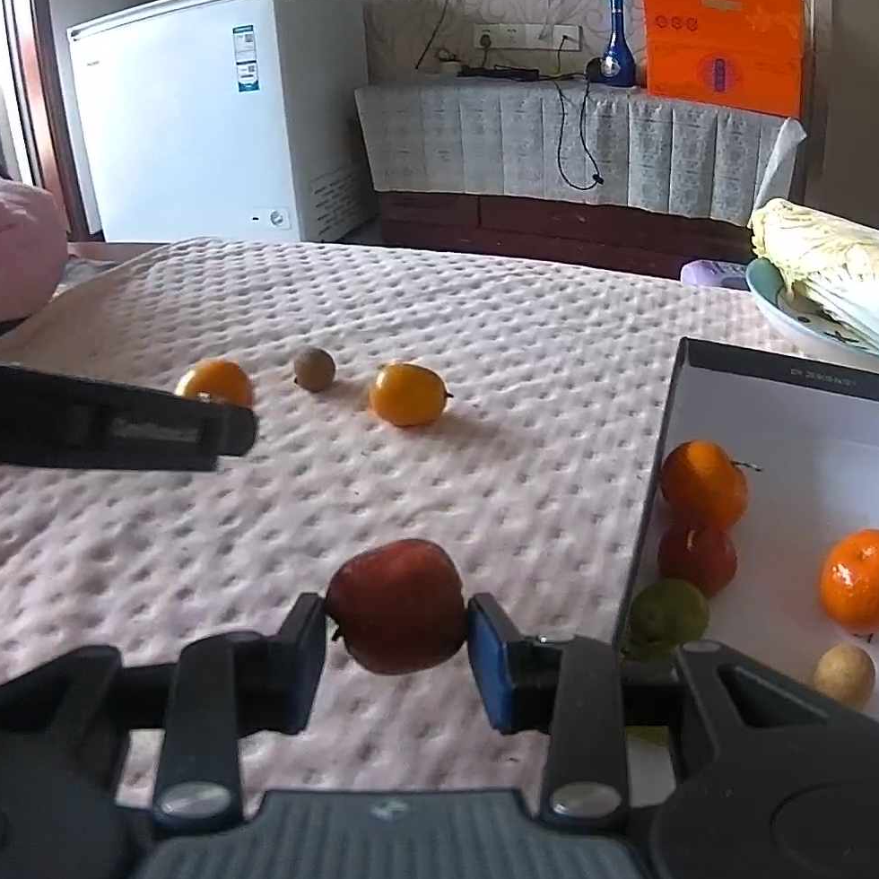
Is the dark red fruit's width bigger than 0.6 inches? Yes.
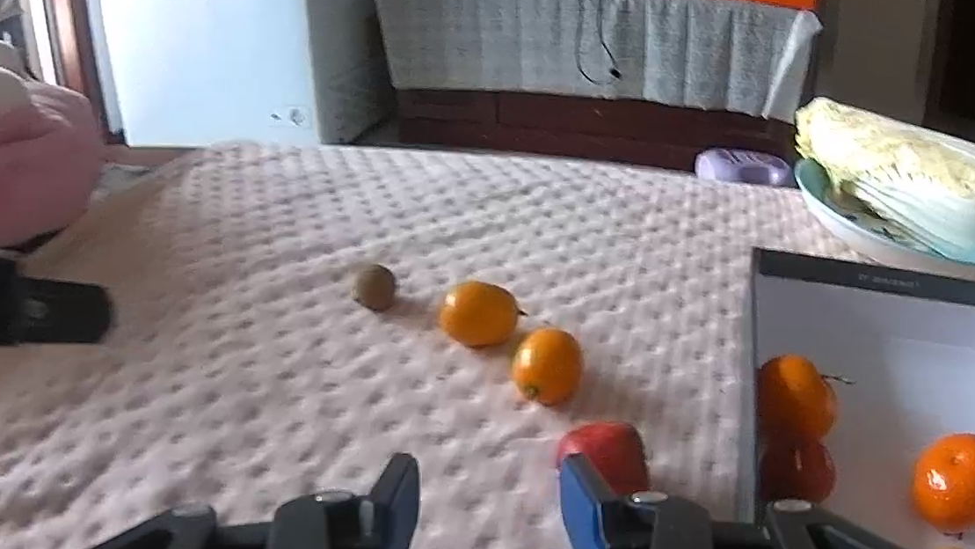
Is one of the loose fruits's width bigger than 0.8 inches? Yes.
